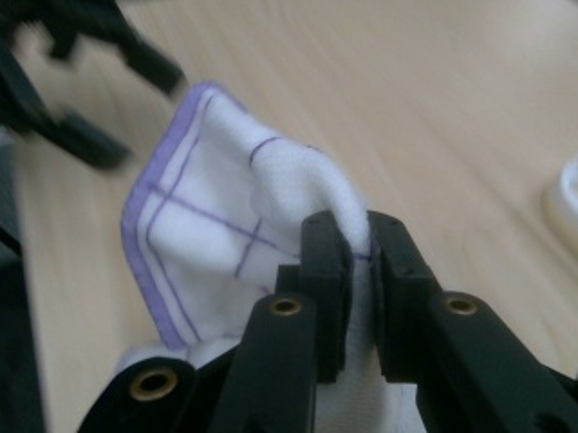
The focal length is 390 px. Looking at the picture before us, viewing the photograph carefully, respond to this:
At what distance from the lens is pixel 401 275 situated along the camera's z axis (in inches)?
2.87

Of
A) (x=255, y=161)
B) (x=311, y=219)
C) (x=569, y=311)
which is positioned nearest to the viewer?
(x=311, y=219)

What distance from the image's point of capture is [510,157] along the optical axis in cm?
30.8

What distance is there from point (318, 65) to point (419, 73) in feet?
0.318

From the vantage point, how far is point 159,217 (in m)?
0.162

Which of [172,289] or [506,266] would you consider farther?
[506,266]

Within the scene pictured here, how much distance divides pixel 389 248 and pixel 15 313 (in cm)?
36.3

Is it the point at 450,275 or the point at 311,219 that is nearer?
the point at 311,219

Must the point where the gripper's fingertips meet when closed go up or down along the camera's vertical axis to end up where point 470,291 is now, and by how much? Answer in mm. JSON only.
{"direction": "down", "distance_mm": 41}

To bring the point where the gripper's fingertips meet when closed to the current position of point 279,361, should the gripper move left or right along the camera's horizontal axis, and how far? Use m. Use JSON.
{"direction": "left", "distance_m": 0.017}

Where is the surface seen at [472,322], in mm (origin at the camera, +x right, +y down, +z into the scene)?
(29, 17, 61)

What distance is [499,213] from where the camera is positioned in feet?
0.905

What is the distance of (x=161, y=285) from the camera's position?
0.168 m

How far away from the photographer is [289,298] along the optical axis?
7.0 cm

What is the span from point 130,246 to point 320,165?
0.096 m

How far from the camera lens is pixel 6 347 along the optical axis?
320mm

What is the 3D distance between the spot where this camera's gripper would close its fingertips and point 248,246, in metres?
0.047

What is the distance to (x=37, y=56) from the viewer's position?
0.361 metres

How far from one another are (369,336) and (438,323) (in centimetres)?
2.8

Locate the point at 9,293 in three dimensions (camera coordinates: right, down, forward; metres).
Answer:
(-0.239, 0.066, 0.350)

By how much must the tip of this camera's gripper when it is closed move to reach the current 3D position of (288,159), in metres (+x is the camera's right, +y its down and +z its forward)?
(-0.016, -0.024, 0.011)

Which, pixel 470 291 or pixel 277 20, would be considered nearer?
pixel 470 291

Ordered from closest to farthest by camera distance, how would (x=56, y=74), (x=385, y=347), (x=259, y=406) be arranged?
(x=259, y=406)
(x=385, y=347)
(x=56, y=74)

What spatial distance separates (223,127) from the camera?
0.154 m

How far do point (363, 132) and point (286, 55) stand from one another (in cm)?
12.1

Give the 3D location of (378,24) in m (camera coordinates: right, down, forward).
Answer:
(0.096, -0.206, 0.414)

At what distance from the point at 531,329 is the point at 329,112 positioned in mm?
218
